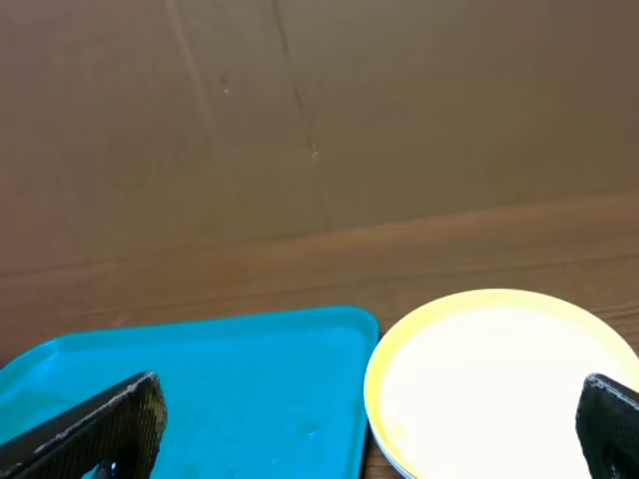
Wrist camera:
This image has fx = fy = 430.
Work out how far the light blue plate at (261, 371) is from the camera's viewpoint. Answer in a sentence. Answer: The distance from the camera to the light blue plate at (261, 371) is 0.390 m.
How far left/right must the TCP travel to sit in line with the light blue plate at (261, 371)? Answer in a sentence. Answer: The side offset from the fingertips to the light blue plate at (261, 371) works out to 0.099 m left.
